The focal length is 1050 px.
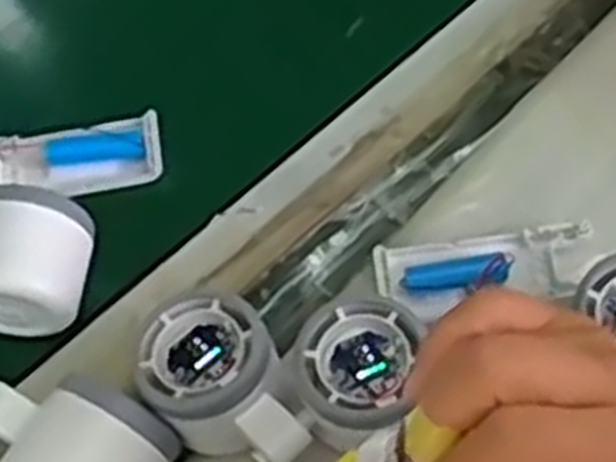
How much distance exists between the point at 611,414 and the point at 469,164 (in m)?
0.270

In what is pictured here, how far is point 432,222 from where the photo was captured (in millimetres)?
529

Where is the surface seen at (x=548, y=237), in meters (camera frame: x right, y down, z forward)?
(0.117, 0.004, 0.500)

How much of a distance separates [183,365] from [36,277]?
0.085 m

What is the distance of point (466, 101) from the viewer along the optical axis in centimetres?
55.4

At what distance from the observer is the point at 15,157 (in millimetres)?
569

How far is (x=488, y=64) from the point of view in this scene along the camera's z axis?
1.856 feet

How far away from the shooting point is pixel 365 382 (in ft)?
1.425

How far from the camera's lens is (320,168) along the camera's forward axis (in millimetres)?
552

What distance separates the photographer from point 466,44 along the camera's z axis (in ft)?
1.994

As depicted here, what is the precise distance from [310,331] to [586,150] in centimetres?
18.7

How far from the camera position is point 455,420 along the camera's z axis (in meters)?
0.292

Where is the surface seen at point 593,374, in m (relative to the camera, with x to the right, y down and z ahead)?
(0.083, 0.042, 0.296)

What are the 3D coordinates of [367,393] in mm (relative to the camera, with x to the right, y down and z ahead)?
(25, 68, 431)

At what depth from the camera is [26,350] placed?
513 mm
